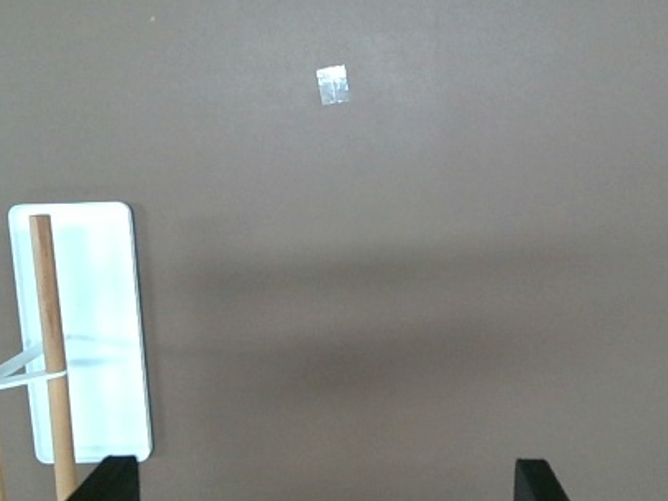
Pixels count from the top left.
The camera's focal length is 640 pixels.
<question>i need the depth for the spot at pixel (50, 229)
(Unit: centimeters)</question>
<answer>Roughly 47.6 centimeters from the viewpoint.</answer>
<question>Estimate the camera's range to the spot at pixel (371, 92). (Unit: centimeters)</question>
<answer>About 55.0 centimeters from the camera.</answer>
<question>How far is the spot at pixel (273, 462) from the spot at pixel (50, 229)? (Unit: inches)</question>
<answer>Approximately 11.7 inches.</answer>
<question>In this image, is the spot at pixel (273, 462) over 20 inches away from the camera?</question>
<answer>Yep.</answer>
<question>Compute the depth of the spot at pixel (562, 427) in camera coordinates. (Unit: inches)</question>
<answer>The camera is 23.2 inches from the spot at pixel (562, 427).</answer>
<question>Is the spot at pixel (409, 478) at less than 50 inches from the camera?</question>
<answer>Yep.</answer>
